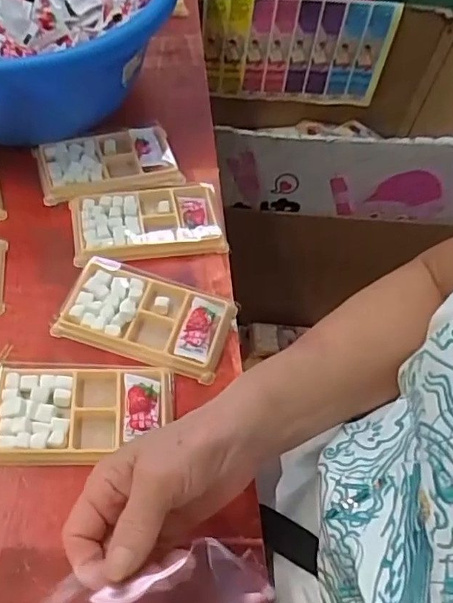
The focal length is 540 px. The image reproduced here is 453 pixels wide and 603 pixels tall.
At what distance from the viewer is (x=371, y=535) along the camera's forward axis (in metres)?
0.278

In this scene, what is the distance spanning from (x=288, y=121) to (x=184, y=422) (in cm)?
99.1

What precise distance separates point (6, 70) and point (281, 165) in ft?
1.544

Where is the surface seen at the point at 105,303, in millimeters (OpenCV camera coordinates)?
(-103, 3, 443)

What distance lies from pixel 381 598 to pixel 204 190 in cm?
39.1

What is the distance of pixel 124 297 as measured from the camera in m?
0.453

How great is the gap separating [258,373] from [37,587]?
0.653ft

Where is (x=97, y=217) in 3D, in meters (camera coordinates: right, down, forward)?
(-0.122, -0.075, 0.499)

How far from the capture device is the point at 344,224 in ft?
3.050

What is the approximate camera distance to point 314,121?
117.2 centimetres

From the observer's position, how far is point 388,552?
0.267 metres

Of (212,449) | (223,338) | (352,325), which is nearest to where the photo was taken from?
(212,449)

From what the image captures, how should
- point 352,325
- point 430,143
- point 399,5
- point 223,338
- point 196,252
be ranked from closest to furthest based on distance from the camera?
point 352,325 → point 223,338 → point 196,252 → point 430,143 → point 399,5

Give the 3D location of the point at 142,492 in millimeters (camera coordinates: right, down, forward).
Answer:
(-44, 100, 264)

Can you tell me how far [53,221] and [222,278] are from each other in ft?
0.561

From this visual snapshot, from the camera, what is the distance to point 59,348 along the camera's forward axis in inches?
16.64

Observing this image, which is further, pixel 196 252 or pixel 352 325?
pixel 196 252

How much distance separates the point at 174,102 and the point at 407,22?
60.5 cm

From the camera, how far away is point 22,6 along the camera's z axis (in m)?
0.508

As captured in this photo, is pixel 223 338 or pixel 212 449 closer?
pixel 212 449

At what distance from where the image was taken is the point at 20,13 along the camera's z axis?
50.6 centimetres

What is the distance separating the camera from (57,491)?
0.355m

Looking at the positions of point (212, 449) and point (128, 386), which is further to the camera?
point (128, 386)
